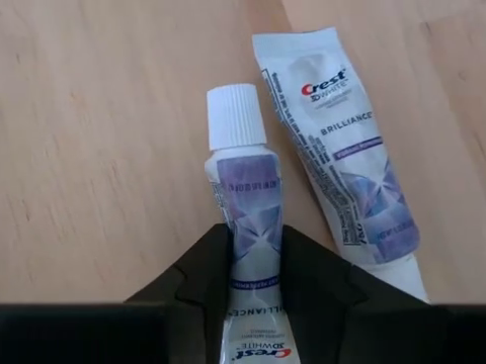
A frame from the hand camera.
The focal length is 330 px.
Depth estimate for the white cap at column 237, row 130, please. approx. 9.1 cm
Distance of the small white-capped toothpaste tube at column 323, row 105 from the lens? approx. 10.4 cm
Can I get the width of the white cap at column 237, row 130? approx. 1.5 cm
